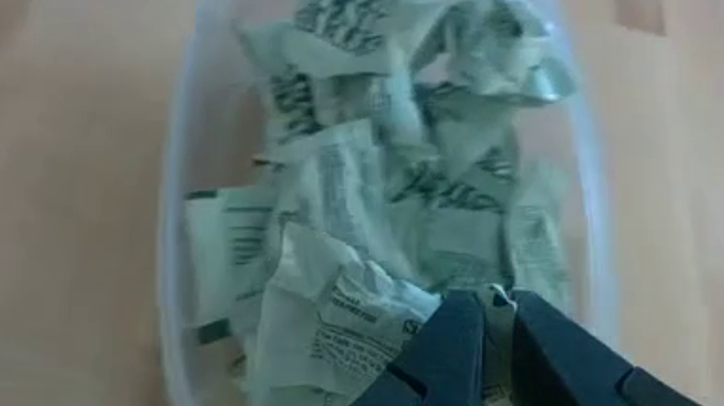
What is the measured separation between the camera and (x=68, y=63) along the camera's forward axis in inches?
7.33

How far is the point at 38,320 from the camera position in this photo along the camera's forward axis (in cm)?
15.7

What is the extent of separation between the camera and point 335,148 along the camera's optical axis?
133 millimetres

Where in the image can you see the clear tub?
(197, 131)

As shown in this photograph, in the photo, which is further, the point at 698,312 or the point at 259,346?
the point at 698,312

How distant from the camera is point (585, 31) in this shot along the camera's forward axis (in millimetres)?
230

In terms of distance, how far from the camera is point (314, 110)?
0.145 meters

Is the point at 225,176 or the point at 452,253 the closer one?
the point at 452,253

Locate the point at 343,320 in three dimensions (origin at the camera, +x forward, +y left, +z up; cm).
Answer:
(11.9, 0.3, -2.2)

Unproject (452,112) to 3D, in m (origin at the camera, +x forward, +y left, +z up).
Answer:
(0.146, -0.022, 0.022)

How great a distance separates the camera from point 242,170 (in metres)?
0.179

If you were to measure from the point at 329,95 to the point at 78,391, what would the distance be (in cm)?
9.1

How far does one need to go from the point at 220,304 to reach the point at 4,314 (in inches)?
2.42

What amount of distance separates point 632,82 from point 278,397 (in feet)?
0.584

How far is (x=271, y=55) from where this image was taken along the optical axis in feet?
0.509

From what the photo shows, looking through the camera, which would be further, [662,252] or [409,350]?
[662,252]

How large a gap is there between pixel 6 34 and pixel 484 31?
13.3 cm

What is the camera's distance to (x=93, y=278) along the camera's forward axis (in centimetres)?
16.3
